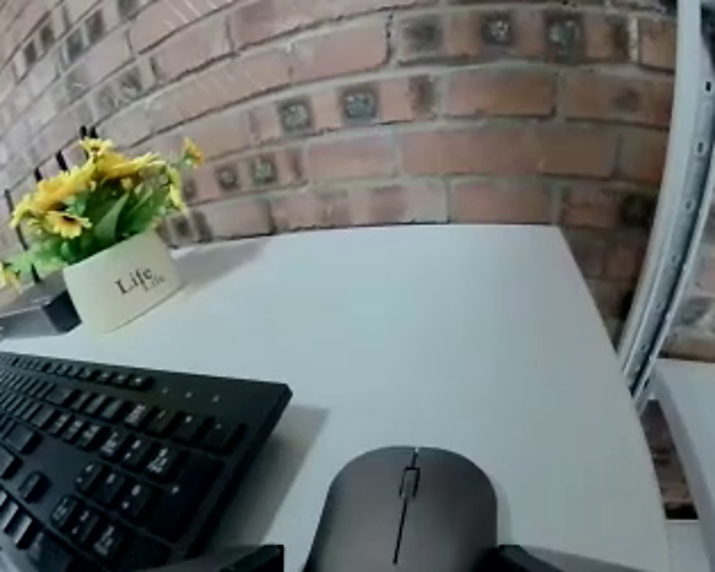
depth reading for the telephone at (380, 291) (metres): no telephone visible
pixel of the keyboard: (101, 446)
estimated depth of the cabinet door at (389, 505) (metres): not found
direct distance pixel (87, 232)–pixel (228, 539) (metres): 0.324
